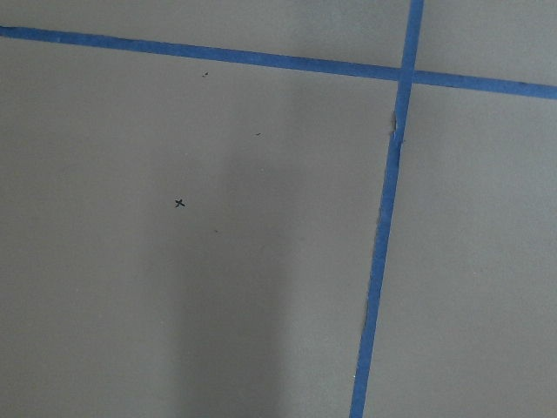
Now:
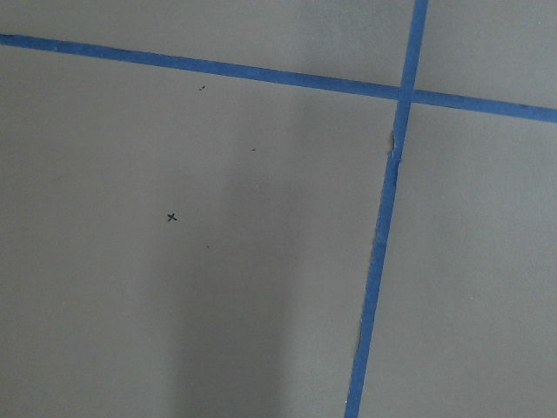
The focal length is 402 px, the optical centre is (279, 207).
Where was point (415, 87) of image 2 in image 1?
[416, 68]
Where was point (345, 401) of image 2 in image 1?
[354, 376]
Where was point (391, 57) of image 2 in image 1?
[391, 38]
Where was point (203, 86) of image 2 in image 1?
[205, 73]
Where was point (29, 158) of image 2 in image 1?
[36, 149]
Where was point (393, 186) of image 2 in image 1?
[396, 166]
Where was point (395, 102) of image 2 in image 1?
[396, 83]
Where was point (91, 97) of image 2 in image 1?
[96, 87]
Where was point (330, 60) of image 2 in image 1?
[330, 43]
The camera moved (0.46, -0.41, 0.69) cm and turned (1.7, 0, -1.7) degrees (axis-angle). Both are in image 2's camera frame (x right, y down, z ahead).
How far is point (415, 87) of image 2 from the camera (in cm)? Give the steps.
Match in image 1: (416, 68)
Lens distortion: small
Without the rotation = (416, 68) rotated by (-1.7, 0, 1.7) degrees = (419, 85)
Shift in x = 419 - 415 = 4 px, too small to triangulate
Depth by eye ≈ 31.6 cm
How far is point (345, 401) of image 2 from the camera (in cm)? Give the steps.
Match in image 1: (354, 376)
Lens distortion: small
Without the rotation = (354, 376) rotated by (-1.7, 0, 1.7) degrees = (350, 392)
Shift in y = 392 - 401 = -9 px, too small to triangulate
Depth by eye ≈ 31.9 cm
